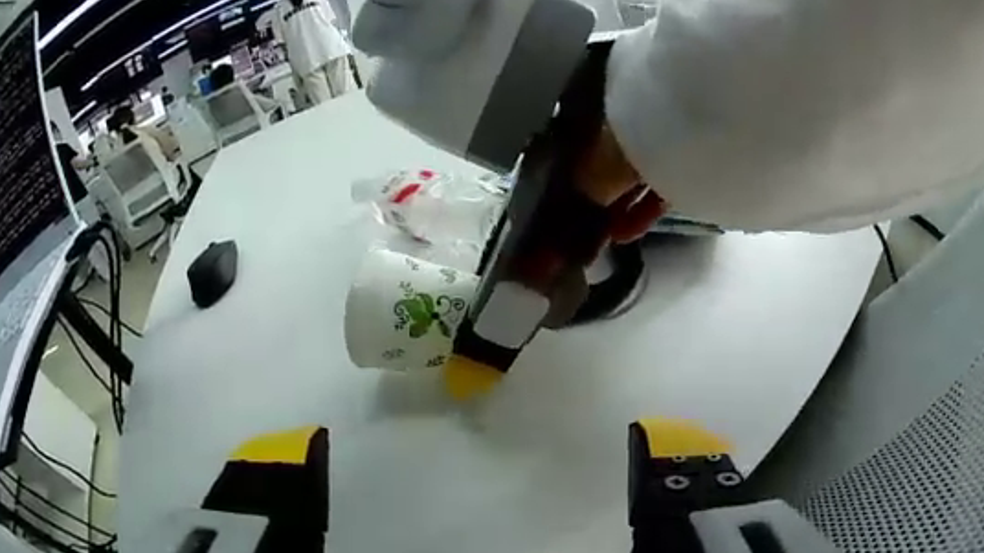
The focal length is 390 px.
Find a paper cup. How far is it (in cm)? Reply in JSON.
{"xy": [404, 302], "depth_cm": 19.4}
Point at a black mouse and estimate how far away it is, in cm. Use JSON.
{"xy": [213, 270], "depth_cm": 33.8}
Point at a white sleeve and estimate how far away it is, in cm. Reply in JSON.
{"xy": [744, 136], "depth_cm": 7.7}
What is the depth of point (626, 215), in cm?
14.9
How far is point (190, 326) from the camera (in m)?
0.31
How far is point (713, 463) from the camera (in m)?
0.07
